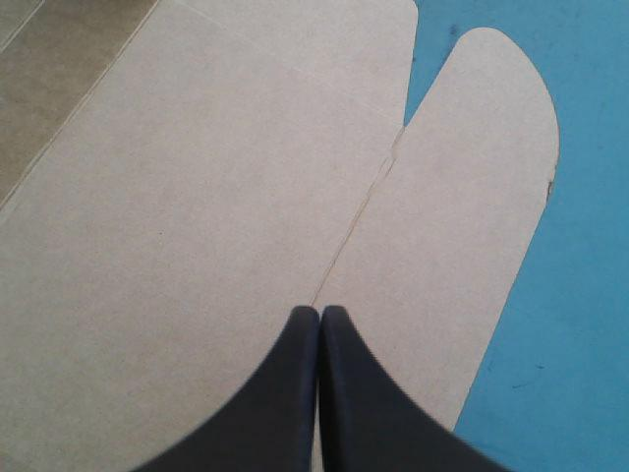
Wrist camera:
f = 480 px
Prompt: Next, the distance between the surface at (614,418) and the point at (580,295). In metres, please.
Response: 0.068 m

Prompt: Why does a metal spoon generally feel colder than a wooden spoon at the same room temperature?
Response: Metal conducts heat away from the hand more rapidly than wood does.

Prompt: How far off is the point at (580,295) from whoever took this picture? In metres, please.
Response: 0.290 m

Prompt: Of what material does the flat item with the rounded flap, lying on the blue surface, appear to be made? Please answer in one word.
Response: Cardboard

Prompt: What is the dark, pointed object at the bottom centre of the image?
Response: The gripper's jaws

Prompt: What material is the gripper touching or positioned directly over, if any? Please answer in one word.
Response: Cardboard

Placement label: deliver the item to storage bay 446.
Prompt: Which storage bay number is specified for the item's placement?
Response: Storage bay 446

Prompt: Which object, the surface at (345,62) or the surface at (104,412), has more distance to the camera?
Response: the surface at (345,62)

